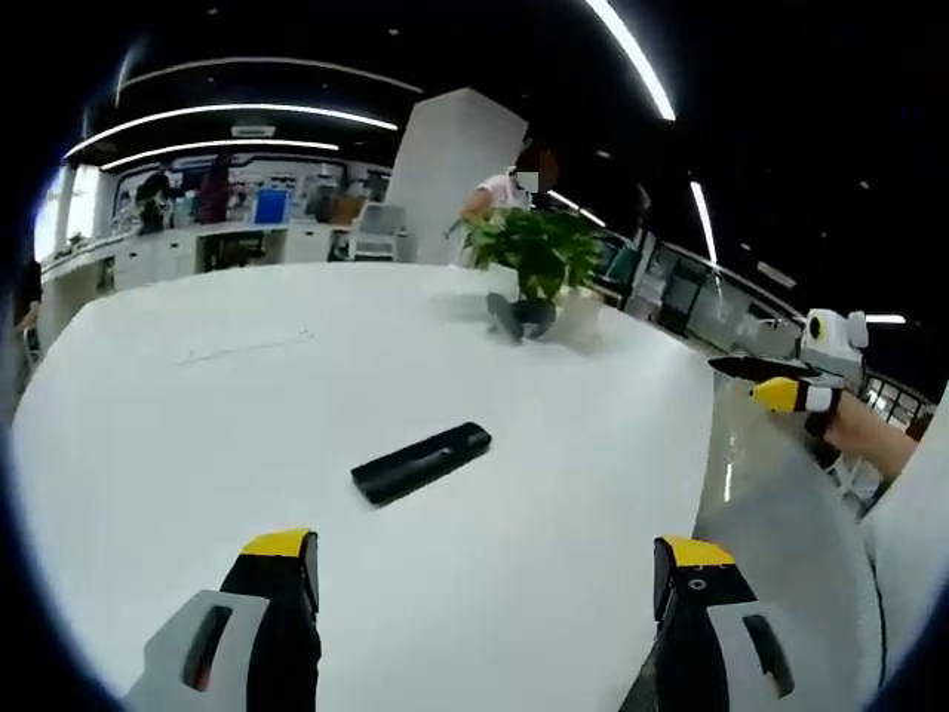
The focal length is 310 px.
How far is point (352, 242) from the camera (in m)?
2.199
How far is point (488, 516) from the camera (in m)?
0.255
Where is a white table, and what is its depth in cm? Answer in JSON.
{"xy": [223, 401], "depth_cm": 26.1}
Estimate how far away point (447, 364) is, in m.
0.487
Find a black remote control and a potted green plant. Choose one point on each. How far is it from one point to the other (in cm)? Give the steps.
Black remote control: at (420, 462), depth: about 27.4 cm
Potted green plant: at (537, 252), depth: about 65.7 cm
Difference in the image plane: about 39.7 cm
Depth difference = 65.7 - 27.4 = 38.3 cm
Straight-line distance = sqrt(difference in the image plane^2 + depth difference^2) = sqrt(39.7^2 + 38.3^2) = 55.2 cm
